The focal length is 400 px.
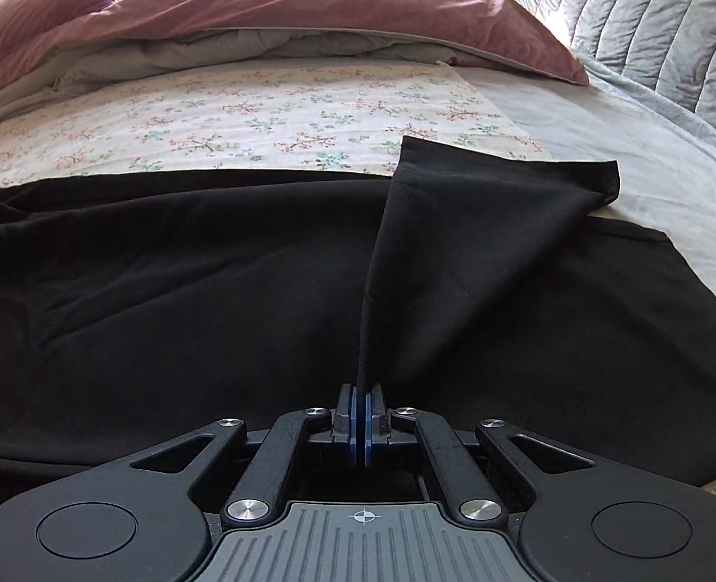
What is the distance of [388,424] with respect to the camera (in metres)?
0.10

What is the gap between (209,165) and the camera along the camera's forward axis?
31.3 cm

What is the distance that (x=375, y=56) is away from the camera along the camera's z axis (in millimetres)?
701

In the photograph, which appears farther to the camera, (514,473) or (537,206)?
(537,206)

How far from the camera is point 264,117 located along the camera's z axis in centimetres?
41.2

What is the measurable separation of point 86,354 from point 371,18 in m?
0.73

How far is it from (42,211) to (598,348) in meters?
0.41

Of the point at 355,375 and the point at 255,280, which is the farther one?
the point at 255,280

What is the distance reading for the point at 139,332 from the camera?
0.18 m

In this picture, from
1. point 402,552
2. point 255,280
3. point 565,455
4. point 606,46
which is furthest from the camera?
point 606,46

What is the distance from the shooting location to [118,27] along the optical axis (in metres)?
0.54

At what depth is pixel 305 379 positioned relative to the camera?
0.510ft

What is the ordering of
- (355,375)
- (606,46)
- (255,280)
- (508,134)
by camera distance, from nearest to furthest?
(355,375)
(255,280)
(508,134)
(606,46)

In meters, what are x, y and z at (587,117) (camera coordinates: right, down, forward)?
(0.377, -0.290, 0.529)

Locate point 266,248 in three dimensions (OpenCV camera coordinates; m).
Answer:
(-0.053, -0.025, 0.226)

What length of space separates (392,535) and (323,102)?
49.2 cm

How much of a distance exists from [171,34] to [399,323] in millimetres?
745

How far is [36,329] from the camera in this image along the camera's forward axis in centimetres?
17.3

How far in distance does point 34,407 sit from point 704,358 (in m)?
0.37

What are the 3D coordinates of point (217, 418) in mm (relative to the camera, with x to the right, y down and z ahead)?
(-52, 46, 133)

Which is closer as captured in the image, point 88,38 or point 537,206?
point 537,206

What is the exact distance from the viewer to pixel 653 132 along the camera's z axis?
1.826ft

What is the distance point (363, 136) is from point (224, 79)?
355 millimetres
